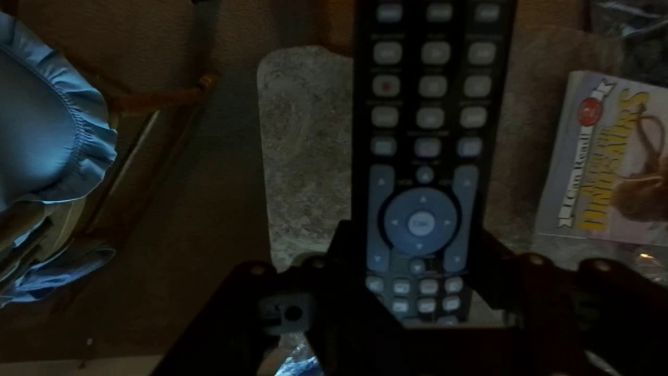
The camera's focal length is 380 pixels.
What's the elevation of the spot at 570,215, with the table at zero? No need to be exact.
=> Approximately 33 mm
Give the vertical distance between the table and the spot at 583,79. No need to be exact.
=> Approximately 32 mm
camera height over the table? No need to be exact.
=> Approximately 379 mm
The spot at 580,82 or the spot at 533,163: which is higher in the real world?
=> The spot at 580,82
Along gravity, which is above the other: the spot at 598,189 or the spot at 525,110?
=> The spot at 598,189
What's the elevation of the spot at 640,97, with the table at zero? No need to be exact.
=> Approximately 23 mm
